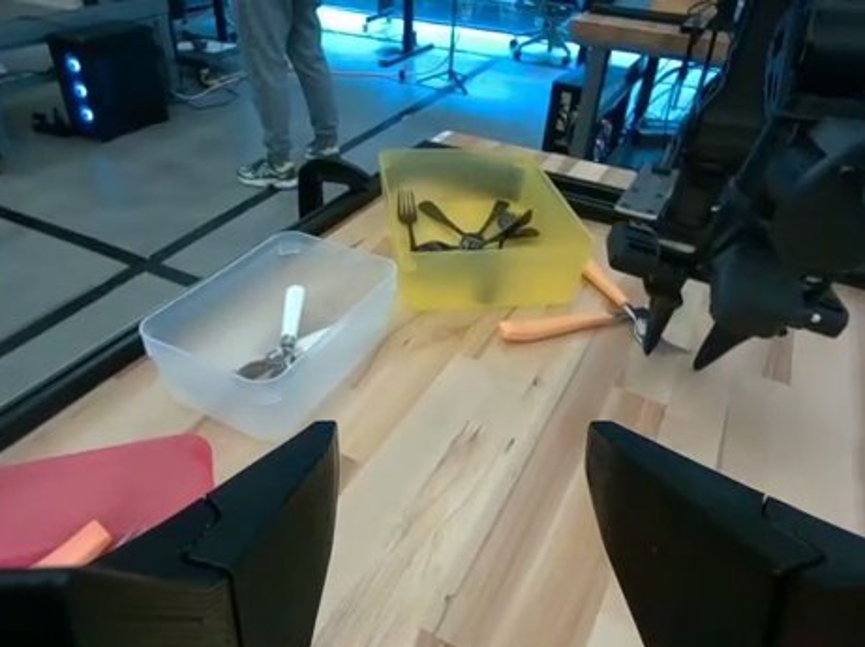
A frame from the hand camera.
[INFO] range to the orange handle @ 520,331 from gripper tips: 44 cm.
